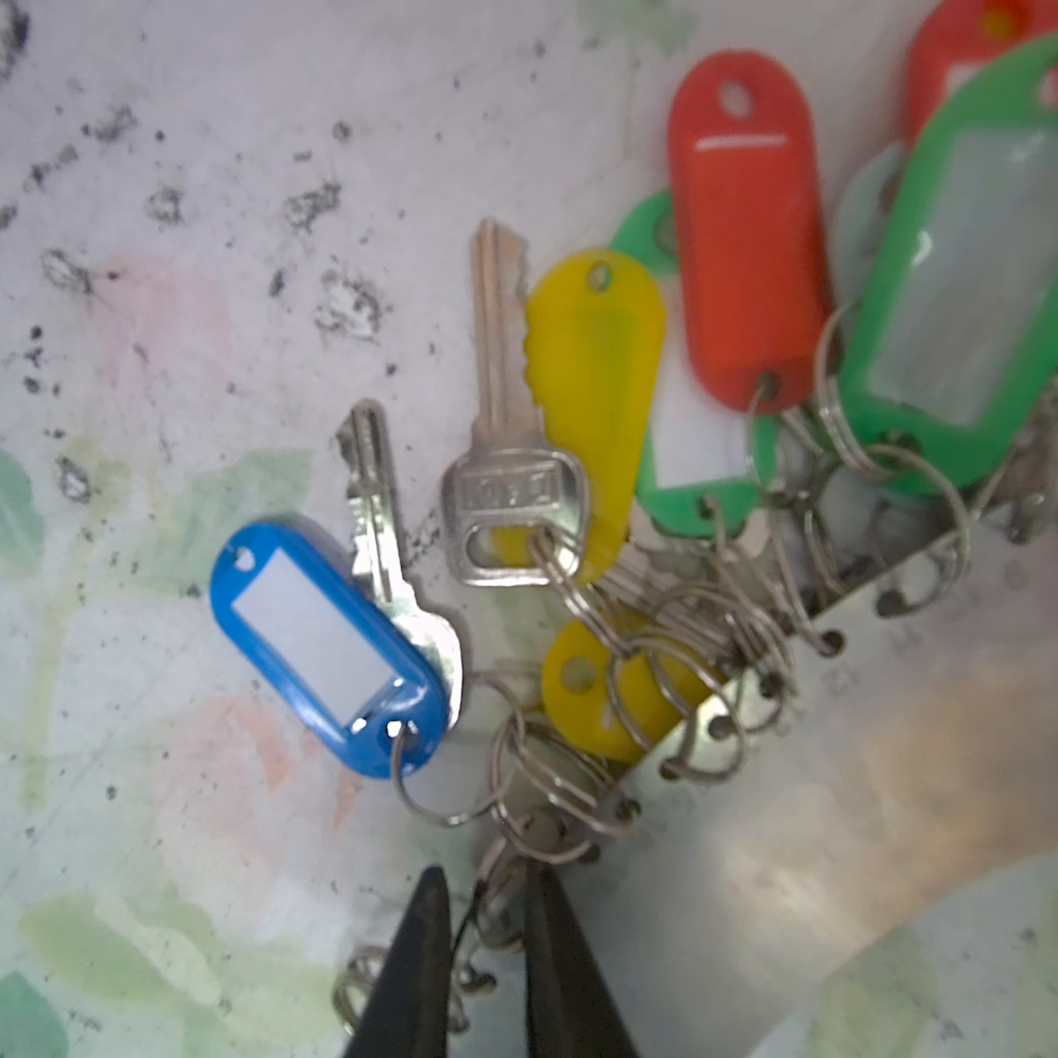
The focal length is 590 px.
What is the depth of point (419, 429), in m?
0.098
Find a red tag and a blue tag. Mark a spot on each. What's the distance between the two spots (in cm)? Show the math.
Red tag: pixel (747, 227), depth ≈ 8.6 cm
Blue tag: pixel (329, 645), depth ≈ 10.0 cm
Difference across the image ≈ 8.7 cm
Depth difference = 10.0 − 8.6 = 1.4 cm
Straight-line distance = √(difference across the image² + depth difference²) = √(8.7² + 1.4²) = 8.8 cm
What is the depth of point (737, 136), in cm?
8.5
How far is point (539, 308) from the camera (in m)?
0.093
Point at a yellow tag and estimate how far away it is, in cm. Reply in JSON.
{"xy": [596, 386], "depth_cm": 9.3}
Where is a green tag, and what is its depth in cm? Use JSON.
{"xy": [1002, 265], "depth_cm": 7.6}
